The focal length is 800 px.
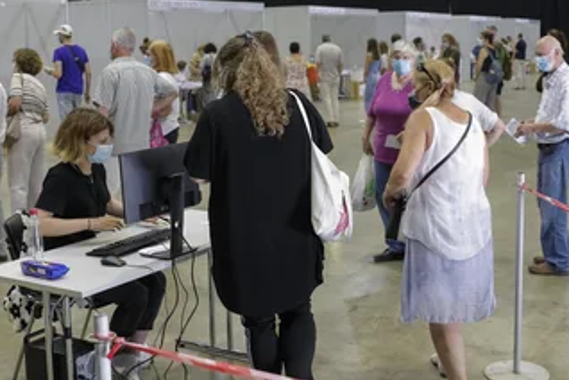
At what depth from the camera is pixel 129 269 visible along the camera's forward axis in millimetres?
2858

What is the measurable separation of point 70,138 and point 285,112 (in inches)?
37.5

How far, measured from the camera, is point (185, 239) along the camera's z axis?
3.17 m

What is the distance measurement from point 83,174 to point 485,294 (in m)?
1.60

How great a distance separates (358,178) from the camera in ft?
13.4

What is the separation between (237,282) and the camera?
264 cm

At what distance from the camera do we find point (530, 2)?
22.1 metres

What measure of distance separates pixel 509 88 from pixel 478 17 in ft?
8.60

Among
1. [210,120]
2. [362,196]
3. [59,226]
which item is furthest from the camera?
[362,196]

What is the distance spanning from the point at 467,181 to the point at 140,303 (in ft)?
4.50

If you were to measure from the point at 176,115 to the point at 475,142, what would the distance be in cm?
367

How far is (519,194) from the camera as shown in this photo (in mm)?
3378

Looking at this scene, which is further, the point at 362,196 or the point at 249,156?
the point at 362,196

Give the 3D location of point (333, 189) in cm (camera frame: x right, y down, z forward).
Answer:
(16, 0, 264)

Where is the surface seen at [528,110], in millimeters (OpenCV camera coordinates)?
(4340, -1408, 13945)

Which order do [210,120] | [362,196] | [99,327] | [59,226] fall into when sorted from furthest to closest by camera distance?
[362,196], [59,226], [210,120], [99,327]

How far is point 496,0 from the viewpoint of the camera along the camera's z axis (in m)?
22.5

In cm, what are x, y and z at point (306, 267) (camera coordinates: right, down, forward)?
(8, 26, 272)

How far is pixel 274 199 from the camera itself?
2.61 metres

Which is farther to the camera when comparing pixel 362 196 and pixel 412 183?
pixel 362 196

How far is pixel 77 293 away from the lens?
2.62m

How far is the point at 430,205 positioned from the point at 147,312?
4.14ft

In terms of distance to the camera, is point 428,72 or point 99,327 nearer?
point 99,327
